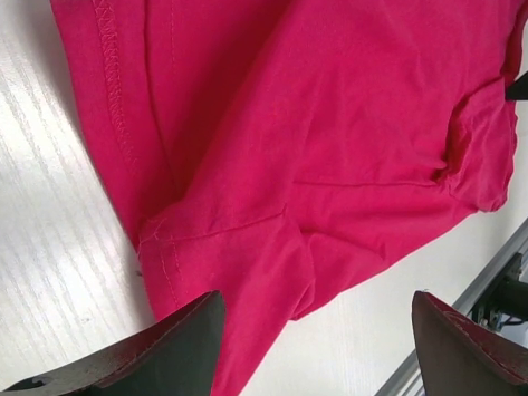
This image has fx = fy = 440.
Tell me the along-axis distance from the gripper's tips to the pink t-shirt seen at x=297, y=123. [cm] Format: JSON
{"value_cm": 13}

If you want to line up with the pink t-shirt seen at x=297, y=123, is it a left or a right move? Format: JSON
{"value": "left"}

